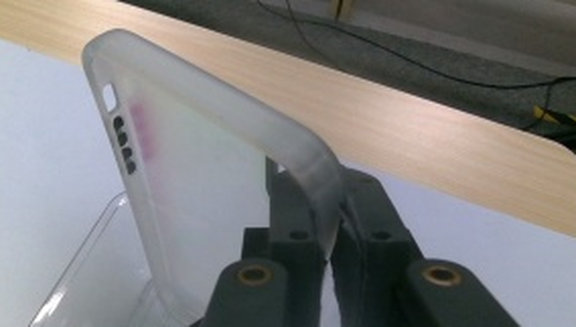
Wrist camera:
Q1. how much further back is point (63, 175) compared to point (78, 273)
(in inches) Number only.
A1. 1.3

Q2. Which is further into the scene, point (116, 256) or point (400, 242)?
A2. point (116, 256)

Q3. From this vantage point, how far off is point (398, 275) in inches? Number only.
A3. 2.9

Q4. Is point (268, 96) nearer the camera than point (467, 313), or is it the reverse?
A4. point (467, 313)

